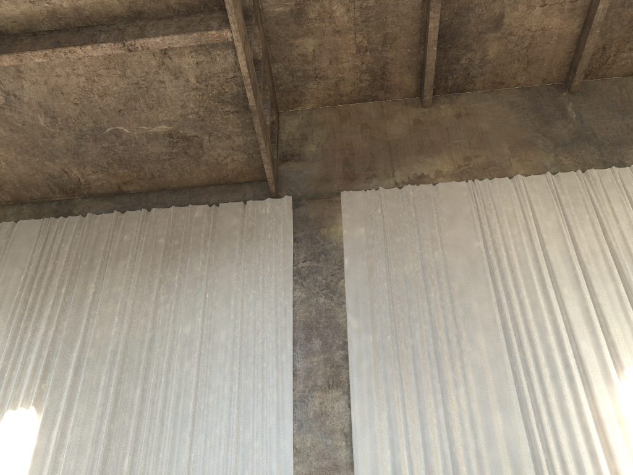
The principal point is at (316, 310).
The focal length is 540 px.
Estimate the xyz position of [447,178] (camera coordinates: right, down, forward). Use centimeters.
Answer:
(265, -268, 1098)

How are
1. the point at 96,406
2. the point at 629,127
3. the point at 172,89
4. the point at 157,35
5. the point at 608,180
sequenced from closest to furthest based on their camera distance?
the point at 157,35, the point at 96,406, the point at 172,89, the point at 608,180, the point at 629,127

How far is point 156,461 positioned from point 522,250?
7.09 metres

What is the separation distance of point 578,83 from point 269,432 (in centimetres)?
993

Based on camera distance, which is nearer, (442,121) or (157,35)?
(157,35)

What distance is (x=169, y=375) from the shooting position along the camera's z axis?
29.7 feet

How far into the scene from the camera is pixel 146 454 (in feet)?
27.4

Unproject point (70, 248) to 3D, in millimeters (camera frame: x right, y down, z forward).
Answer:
(-4874, -1239, 10749)

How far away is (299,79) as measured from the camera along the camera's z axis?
11.9 metres

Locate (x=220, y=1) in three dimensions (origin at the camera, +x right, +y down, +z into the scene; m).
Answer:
(-1.47, -4.73, 8.30)

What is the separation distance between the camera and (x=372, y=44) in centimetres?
1128

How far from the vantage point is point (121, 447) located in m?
8.44

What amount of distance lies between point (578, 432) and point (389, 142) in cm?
696

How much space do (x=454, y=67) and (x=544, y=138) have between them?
247 cm

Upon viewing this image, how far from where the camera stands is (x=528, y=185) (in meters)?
10.5

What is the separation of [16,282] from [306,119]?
702 centimetres

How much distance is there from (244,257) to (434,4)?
5971 millimetres

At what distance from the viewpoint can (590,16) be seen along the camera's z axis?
10.7 m

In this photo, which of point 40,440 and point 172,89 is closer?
point 40,440

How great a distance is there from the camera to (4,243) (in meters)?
11.0

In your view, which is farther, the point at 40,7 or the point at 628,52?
the point at 628,52

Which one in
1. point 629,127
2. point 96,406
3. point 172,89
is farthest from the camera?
point 629,127

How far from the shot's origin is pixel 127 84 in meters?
9.46
